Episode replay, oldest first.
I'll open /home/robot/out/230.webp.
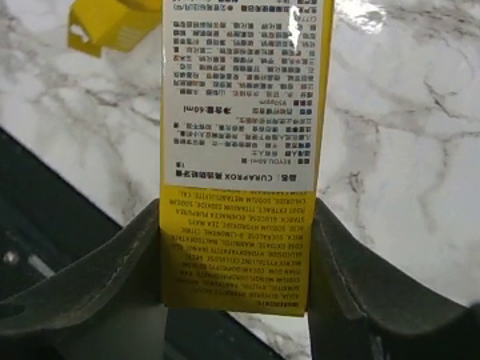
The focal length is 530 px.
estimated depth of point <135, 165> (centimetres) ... 38.0
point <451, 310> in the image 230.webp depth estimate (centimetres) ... 7.1
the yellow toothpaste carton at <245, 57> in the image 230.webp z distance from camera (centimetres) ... 10.8
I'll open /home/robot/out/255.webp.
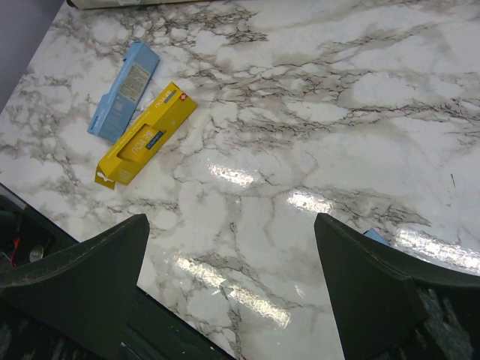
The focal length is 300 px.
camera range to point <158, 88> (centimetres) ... 46.8
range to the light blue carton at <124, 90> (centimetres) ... 44.8
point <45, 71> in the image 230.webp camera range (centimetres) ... 40.3
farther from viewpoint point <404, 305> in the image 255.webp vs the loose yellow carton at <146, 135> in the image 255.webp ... loose yellow carton at <146, 135> in the image 255.webp
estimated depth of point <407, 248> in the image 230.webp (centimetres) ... 31.7
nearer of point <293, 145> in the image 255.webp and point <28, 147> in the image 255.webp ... point <293, 145> in the image 255.webp
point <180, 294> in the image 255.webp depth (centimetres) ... 35.5
